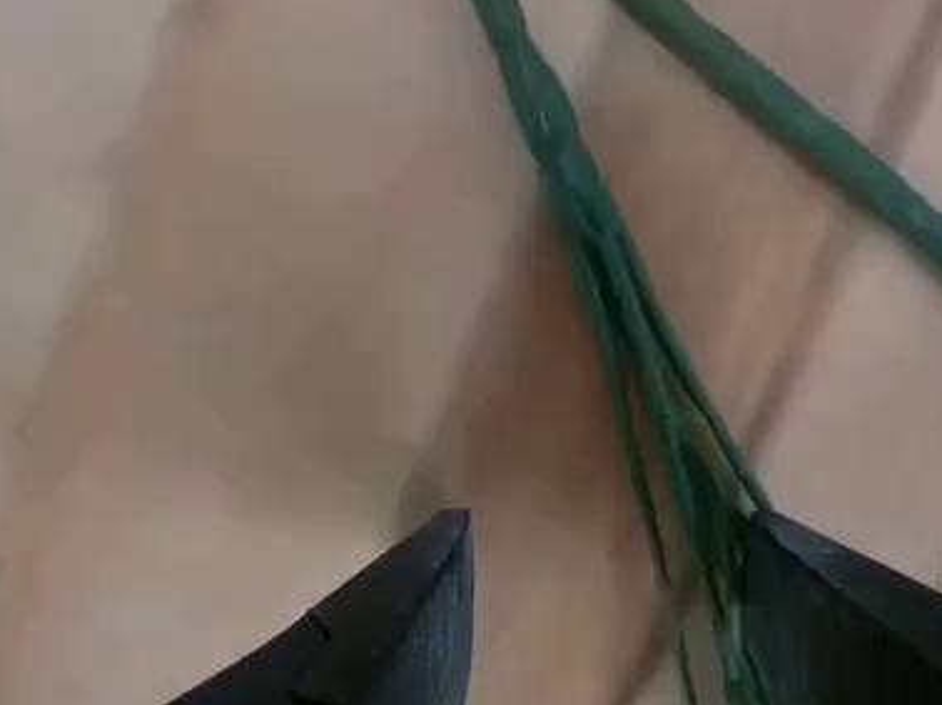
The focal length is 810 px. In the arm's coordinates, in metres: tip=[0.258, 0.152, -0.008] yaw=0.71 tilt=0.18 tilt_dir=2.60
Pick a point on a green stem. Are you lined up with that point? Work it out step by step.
Green stem: pixel (664, 409)
Going straight down, the gripper lands at: (619, 538)
Error right in the image: about 0.006 m
Error up in the image: about 0.018 m
Image right, in the arm's axes = (cos(yaw), sin(yaw)) = (cos(0.71), sin(0.71)) = (0.758, 0.652)
Image up, in the arm's axes = (-sin(yaw), cos(yaw)) = (-0.652, 0.758)
Move = error right * image right + error up * image up = 0.006 * (0.758, 0.652) + 0.018 * (-0.652, 0.758) = (-0.007, 0.018) m
Target = tip + move = (0.258, 0.152) + (-0.007, 0.018) = (0.251, 0.170) m
Distance to move = sqrt((-0.007)^2 + 0.018^2) = 0.019 m
Lined up (within 0.02 m)? 0.019 < 0.02, so yes
